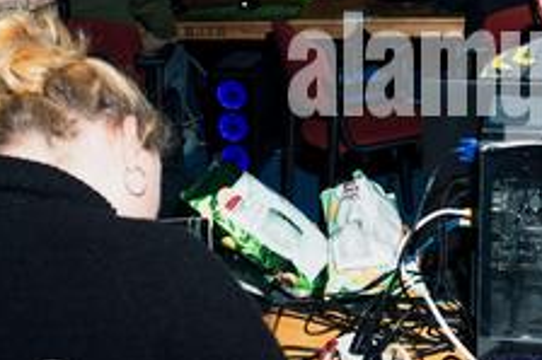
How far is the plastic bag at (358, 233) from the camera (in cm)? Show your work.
Endpoints: (359, 170), (359, 293)
Actual size ≈ 22.3 cm
Size in pixels = 293 - 170 = 123 px
Focal length ≈ 1040 px
Distance from the camera = focal length * actual size / size in pixels = 1040 * 22.3 / 123 = 188.6 cm
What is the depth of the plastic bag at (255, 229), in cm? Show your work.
Endpoints: (194, 184), (322, 282)
Actual size ≈ 28.1 cm
Size in pixels = sqrt((322 - 194)^2 + (282 - 184)^2) = 161 px
Distance from the camera = focal length * actual size / size in pixels = 1040 * 28.1 / 161 = 181.5 cm
